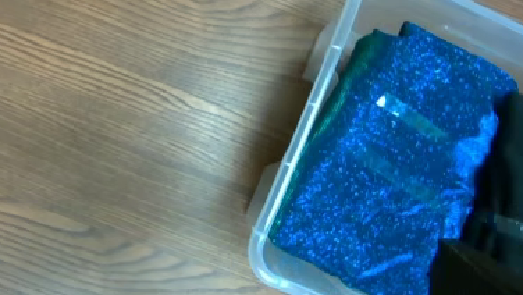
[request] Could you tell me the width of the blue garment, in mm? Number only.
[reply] 144
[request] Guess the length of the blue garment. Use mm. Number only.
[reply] 211
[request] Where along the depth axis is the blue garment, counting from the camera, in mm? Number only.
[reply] 362
